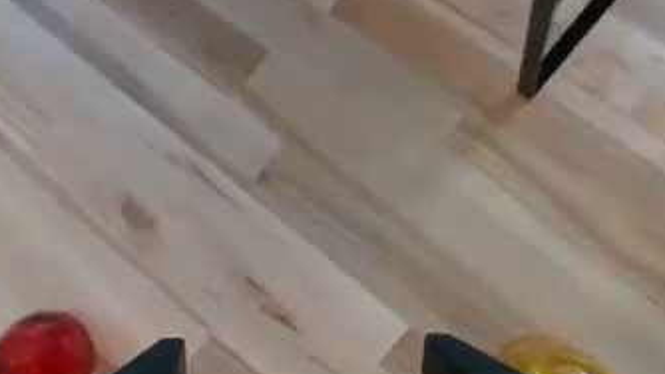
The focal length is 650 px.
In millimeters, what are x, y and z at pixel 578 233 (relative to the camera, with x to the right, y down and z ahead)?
(146, 29, 409)

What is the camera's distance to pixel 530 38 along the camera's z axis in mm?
339

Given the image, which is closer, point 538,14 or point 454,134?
point 538,14

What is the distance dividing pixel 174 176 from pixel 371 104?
15.0cm

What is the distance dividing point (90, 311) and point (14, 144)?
153mm

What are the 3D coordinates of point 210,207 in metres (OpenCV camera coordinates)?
(-0.089, 0.015, 0.458)

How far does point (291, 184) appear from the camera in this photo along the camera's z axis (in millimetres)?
449

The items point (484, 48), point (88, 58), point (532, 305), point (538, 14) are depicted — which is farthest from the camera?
point (88, 58)

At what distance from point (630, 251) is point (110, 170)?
35.5cm

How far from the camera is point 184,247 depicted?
457mm

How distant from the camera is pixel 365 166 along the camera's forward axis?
44.1 cm

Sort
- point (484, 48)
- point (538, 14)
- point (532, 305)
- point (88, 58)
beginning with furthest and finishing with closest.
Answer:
1. point (88, 58)
2. point (484, 48)
3. point (532, 305)
4. point (538, 14)

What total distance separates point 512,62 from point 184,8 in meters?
0.235

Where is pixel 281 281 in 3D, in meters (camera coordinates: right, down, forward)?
(-0.036, 0.065, 0.440)

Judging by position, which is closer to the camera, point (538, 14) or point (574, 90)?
point (538, 14)

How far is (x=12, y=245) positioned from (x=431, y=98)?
33.7cm

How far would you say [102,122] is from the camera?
0.486 meters

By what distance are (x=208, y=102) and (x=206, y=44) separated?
43 mm

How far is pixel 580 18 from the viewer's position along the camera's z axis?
16.85 inches

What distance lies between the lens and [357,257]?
0.432 meters

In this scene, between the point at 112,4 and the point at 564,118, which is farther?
the point at 112,4

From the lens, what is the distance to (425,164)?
0.434 metres

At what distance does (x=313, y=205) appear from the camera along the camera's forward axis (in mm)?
444
